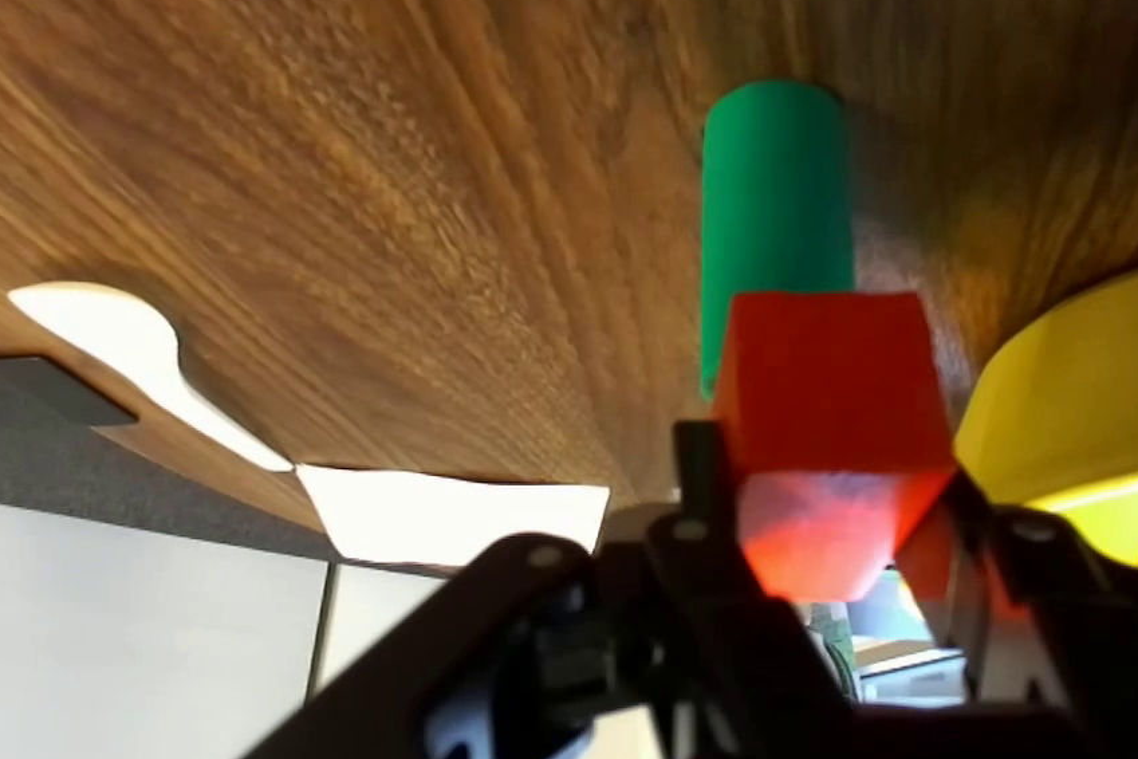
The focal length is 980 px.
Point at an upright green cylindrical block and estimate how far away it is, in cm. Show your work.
Pixel: (774, 204)
Edges: (701, 240), (853, 240)
Span in pixels = 853 - 701 = 152 px
Real span ~ 2.8 cm
Depth = focal length * real span / span in pixels = 980 * 2.8 / 152 = 18.1 cm
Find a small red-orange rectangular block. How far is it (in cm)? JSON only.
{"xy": [835, 388], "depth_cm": 14.0}
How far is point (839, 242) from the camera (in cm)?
17.8
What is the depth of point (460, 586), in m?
0.113
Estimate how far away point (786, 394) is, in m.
0.139
